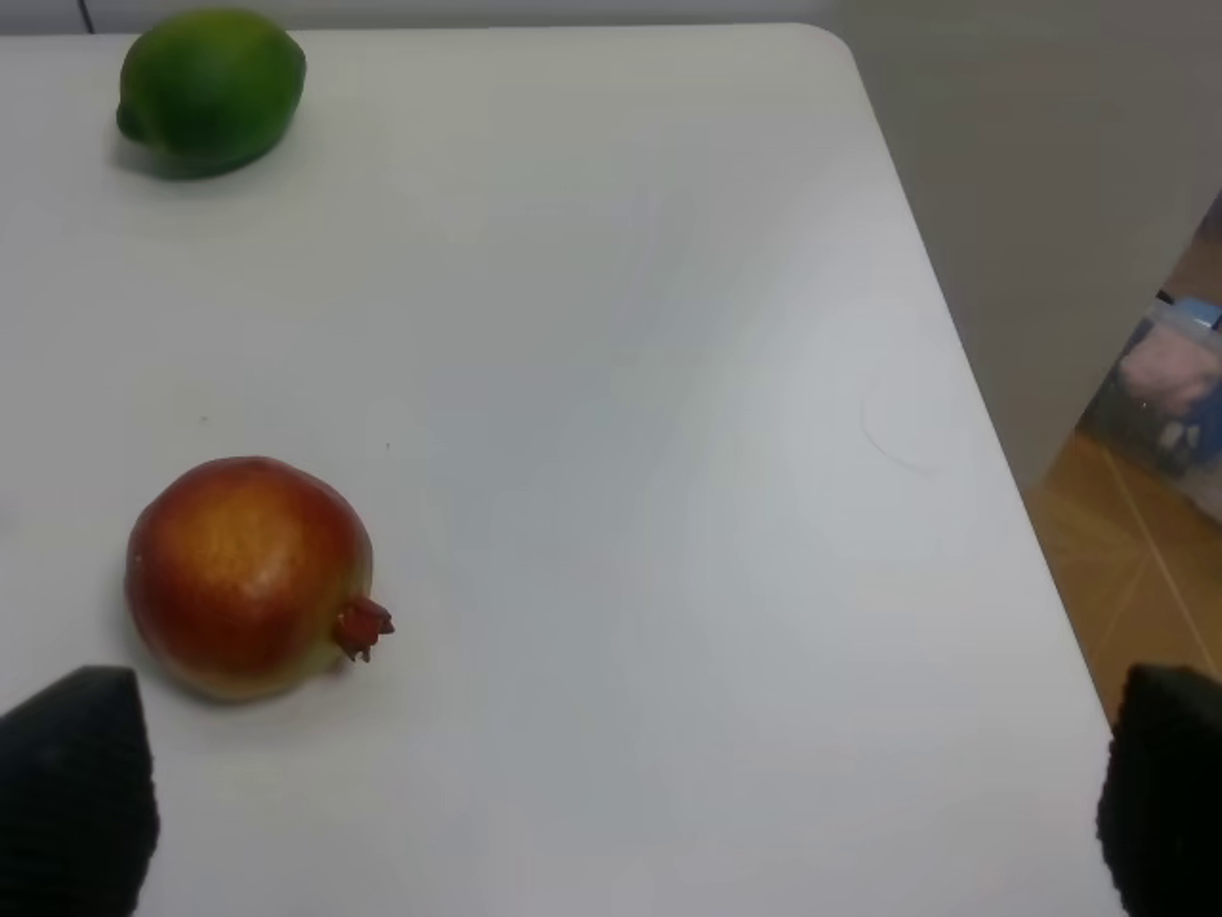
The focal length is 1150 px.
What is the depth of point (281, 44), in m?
0.53
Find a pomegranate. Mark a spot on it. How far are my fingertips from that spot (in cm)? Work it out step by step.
Where the fingertips would meet: pixel (651, 761), depth ~ 12.0 cm
Pomegranate: pixel (247, 574), depth ~ 33.8 cm
Ahead = object depth - fingertip depth = 33.8 - 12.0 = 21.8 cm
Right of the fingertips ~ -11.0 cm
Down from the fingertips ~ 0.1 cm
Total distance = sqrt(ahead**2 + right**2 + down**2) = sqrt(21.8**2 + (-11.0)**2 + 0.1**2) = 24.4 cm
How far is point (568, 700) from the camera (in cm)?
37.6
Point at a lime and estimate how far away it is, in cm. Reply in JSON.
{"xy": [210, 86], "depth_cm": 50.2}
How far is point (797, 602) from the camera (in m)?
0.40
